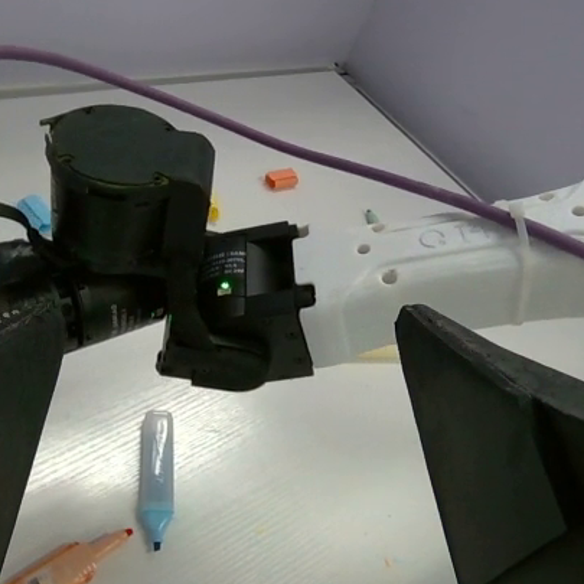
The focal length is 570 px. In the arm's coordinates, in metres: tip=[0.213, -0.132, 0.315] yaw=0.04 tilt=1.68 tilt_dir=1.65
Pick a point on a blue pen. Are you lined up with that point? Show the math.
Blue pen: at (155, 496)
Where the gripper would land, going straight down: below the picture
Offset right in the picture ≈ 0.027 m
Offset up in the picture ≈ 0.072 m
Picture right, in the arm's axes = (cos(yaw), sin(yaw)) = (cos(0.04), sin(0.04)) = (0.999, 0.040)
Picture up, in the arm's axes = (-sin(yaw), cos(yaw)) = (-0.040, 0.999)
Move = offset right × picture right + offset up × picture up = 0.027 × (0.999, 0.040) + 0.072 × (-0.040, 0.999) = (0.024, 0.073) m
Target = tip + move = (0.213, -0.132) + (0.024, 0.073) = (0.237, -0.059) m
Distance to move = √(0.024² + 0.073²) = 0.077 m
Lined up (within 0.02 m)? 0.077 ≥ 0.02, so no
